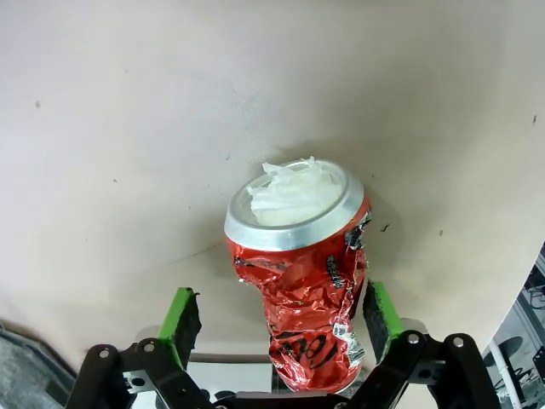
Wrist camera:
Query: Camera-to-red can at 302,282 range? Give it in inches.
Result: 4.7 inches
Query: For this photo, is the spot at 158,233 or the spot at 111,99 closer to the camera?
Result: the spot at 111,99
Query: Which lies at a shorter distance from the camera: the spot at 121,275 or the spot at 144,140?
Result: the spot at 144,140
